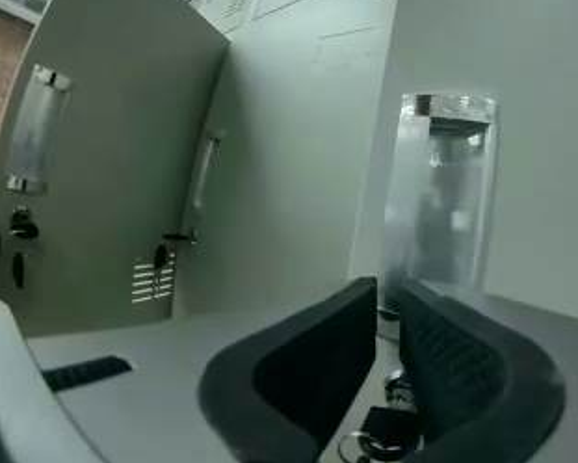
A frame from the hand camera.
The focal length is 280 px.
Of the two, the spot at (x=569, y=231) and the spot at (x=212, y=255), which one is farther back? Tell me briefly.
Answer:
The spot at (x=212, y=255), by depth.
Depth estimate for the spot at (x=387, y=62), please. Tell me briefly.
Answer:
18.2 centimeters or so.
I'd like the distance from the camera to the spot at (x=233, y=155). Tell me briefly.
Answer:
Close to 32.6 centimeters.
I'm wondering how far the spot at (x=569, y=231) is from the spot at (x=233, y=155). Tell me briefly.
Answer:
They're about 31.9 centimeters apart.
